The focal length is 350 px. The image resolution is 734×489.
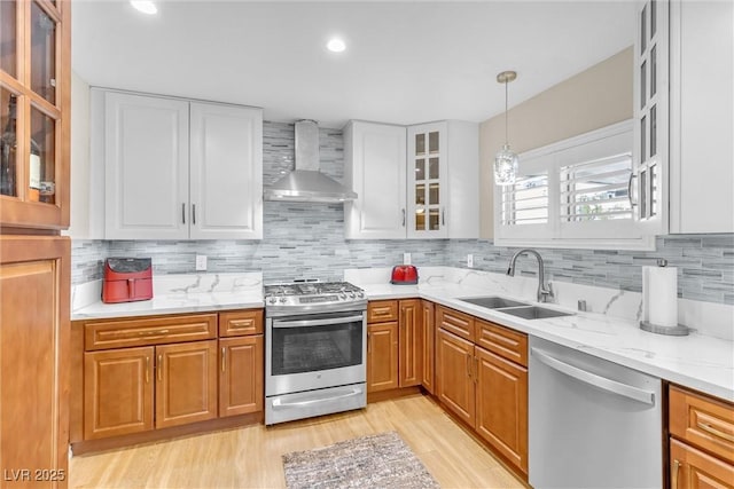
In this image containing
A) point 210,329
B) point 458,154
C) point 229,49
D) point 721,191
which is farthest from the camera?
point 458,154

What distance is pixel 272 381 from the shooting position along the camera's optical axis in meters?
2.48

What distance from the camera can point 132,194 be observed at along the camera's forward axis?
250cm

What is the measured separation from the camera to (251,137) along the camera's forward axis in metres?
2.81

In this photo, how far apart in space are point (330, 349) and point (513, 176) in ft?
5.80

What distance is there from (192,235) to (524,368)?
2440 millimetres

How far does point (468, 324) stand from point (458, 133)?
177 cm

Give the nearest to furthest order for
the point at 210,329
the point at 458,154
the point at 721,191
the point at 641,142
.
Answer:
the point at 721,191 → the point at 641,142 → the point at 210,329 → the point at 458,154

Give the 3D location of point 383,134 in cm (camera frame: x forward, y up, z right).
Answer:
(321, 102, 15)

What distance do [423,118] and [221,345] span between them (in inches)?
97.3

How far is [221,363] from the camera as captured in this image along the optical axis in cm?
238

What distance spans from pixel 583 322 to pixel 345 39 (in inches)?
78.7

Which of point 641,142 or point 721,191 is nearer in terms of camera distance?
point 721,191

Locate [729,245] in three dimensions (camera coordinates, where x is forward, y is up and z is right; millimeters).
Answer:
(1565, -5, 1635)

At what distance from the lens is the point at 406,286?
3234 mm

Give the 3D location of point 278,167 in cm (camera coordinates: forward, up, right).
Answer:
(320, 71, -82)

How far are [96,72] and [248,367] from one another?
85.2 inches

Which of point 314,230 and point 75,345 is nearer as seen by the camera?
point 75,345

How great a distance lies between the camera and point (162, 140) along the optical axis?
2.56 meters

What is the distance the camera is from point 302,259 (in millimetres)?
3258

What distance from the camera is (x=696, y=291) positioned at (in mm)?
1668

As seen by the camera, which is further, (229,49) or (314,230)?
(314,230)

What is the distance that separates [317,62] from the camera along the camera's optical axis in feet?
6.91
